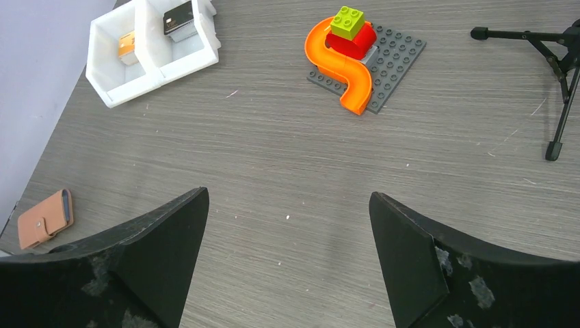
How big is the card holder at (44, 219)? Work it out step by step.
Physical size ≈ 11.6 cm
Edges: (18, 237), (71, 204)
Apparent size = √((71 - 18)² + (237 - 204)²) = 62 px
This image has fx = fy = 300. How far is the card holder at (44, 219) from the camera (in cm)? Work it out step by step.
Depth = focal length × physical size / apparent size = 300 × 11.6 / 62 = 56.1 cm
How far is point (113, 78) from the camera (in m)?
0.577
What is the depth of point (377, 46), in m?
0.437
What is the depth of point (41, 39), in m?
0.646
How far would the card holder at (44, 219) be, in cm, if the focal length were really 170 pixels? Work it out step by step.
Depth = focal length × physical size / apparent size = 170 × 11.6 / 62 = 31.8 cm
